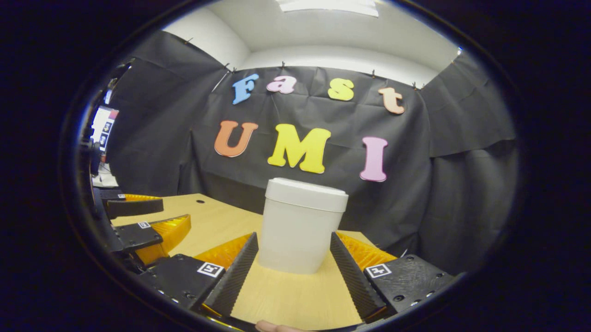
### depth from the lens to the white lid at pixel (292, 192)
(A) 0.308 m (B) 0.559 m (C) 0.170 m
A

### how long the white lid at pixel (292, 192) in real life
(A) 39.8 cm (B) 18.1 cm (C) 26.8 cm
B

